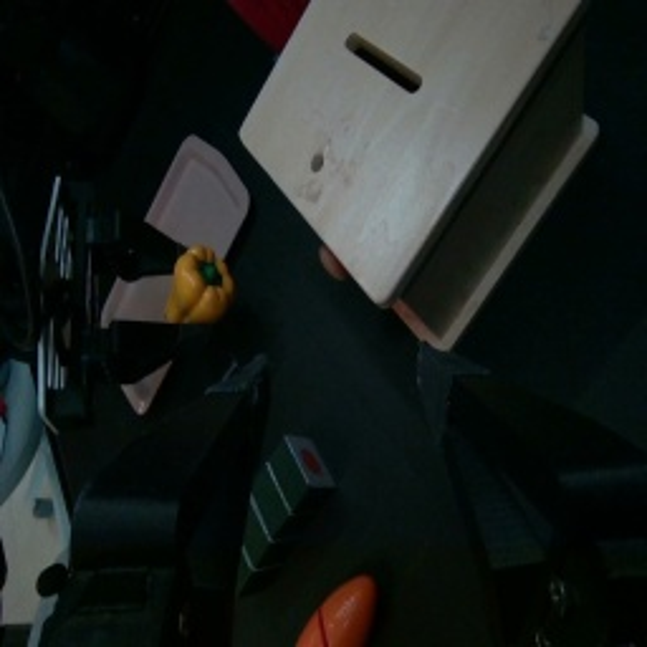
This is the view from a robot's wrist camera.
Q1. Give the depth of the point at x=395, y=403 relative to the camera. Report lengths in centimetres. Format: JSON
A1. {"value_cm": 28.3}

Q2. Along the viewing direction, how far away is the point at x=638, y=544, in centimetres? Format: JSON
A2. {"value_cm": 7.0}

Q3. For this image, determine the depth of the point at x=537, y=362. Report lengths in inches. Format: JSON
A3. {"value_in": 9.4}

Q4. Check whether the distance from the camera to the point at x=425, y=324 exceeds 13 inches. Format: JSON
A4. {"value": false}

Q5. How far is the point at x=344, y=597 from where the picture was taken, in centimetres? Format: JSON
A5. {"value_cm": 25.7}

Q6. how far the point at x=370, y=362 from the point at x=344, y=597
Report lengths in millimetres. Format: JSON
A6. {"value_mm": 121}

